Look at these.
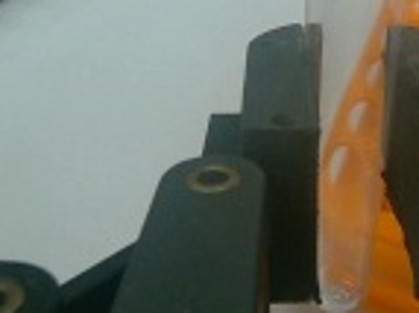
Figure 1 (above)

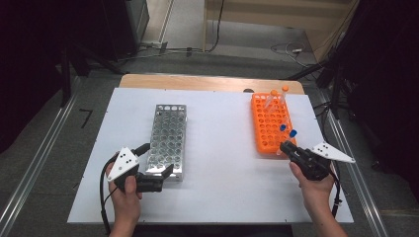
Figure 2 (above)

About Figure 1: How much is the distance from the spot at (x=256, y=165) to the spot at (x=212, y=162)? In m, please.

In the real scene, the spot at (x=256, y=165) and the spot at (x=212, y=162) are separated by 0.005 m, point to point.

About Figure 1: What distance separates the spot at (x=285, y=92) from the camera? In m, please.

Relative to the camera, the spot at (x=285, y=92) sits at a depth of 0.084 m.

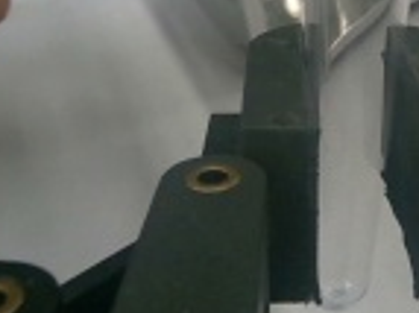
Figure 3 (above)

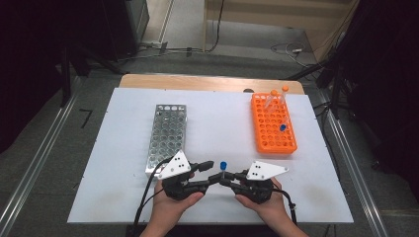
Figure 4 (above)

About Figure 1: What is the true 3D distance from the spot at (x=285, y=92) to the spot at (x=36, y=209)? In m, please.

The spot at (x=285, y=92) and the spot at (x=36, y=209) sit about 0.196 m from each other.

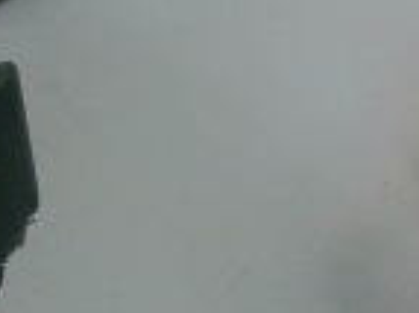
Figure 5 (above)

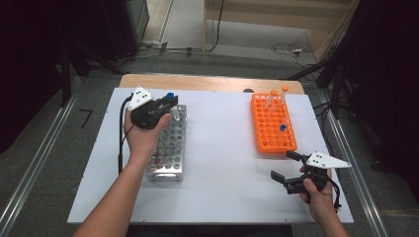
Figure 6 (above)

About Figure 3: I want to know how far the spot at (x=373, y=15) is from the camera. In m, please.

The z-distance from the camera to the spot at (x=373, y=15) is 0.078 m.

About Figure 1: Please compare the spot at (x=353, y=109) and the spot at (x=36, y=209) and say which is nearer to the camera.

In the comparison between the spot at (x=353, y=109) and the spot at (x=36, y=209), the closer to the camera is the spot at (x=353, y=109).

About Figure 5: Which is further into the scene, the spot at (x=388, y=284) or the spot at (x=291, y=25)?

Of the spot at (x=388, y=284) and the spot at (x=291, y=25), the camera is farther from the spot at (x=291, y=25).

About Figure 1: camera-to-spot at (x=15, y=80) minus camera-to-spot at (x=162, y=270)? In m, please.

With the spot at (x=162, y=270) set to zero depth, the spot at (x=15, y=80) sits at 0.267 m.

